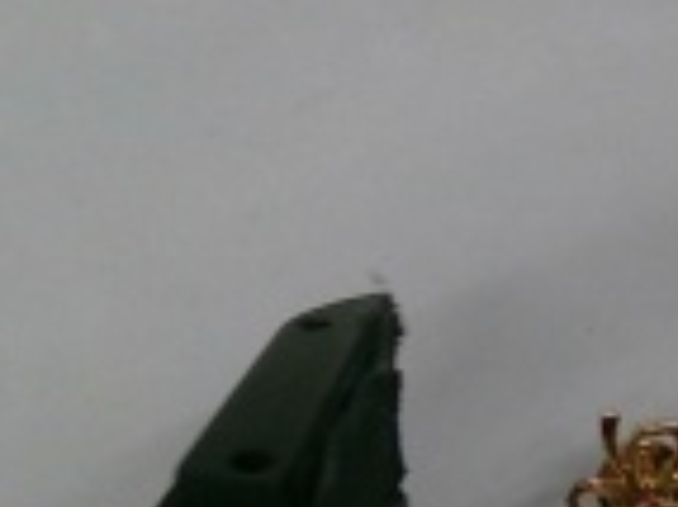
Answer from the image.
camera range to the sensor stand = not in frame
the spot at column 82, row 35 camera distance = 0.179 m
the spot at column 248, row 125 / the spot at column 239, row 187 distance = 0.011 m
